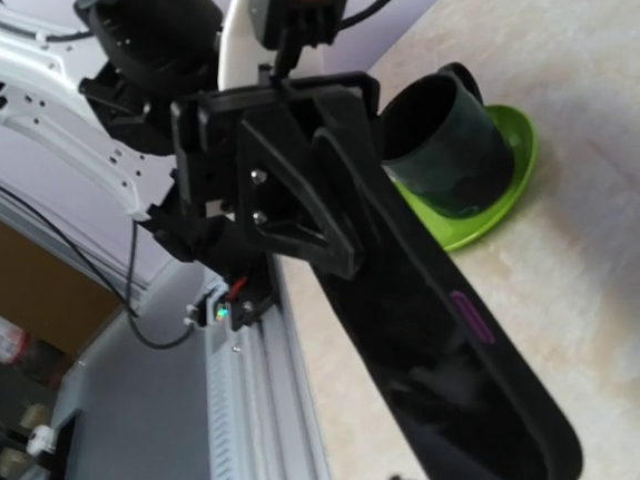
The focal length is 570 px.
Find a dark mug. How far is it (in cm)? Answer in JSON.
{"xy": [445, 150], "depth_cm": 38.7}
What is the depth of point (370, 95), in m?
0.273
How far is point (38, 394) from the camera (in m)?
3.091
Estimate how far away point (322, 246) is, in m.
0.217
